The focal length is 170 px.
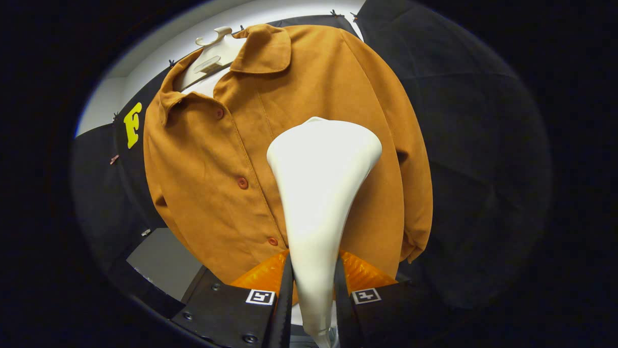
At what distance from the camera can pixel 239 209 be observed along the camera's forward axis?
0.678 feet

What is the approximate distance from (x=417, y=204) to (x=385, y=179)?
0.263 ft

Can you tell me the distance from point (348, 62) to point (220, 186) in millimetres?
251

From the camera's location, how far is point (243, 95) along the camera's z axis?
16.5 cm

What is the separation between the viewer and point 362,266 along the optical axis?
9.6 centimetres

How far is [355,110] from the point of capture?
168 mm

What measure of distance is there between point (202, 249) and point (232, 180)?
0.177 meters

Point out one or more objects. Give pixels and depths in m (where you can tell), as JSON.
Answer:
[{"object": "tan-brown buttoned shirt", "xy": [214, 157], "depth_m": 0.191}, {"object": "white garment steamer", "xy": [320, 183]}, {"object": "white wall strip", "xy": [290, 8]}, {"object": "white hanger", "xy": [214, 54]}]

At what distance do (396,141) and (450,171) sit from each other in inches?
17.35

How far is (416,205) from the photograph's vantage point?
0.666ft

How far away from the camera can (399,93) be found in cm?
16.5

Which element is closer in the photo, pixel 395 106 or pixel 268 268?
pixel 268 268

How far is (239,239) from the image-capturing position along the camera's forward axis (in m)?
0.222

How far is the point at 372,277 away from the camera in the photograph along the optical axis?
0.260ft

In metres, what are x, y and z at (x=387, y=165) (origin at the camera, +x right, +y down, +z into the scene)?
(0.093, -0.013, 0.181)

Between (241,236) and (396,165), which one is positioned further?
(241,236)

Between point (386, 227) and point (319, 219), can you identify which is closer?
point (319, 219)

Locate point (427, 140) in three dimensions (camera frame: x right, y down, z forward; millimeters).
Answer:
(421, -141, 471)
